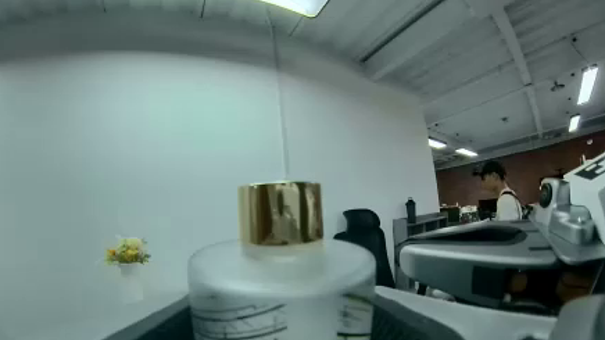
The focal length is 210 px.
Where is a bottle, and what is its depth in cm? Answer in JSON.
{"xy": [283, 299], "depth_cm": 5.2}
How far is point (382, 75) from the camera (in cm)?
189.0
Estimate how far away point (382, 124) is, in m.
1.865
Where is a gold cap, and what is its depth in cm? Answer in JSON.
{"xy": [276, 213], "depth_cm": 6.0}
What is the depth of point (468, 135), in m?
3.727
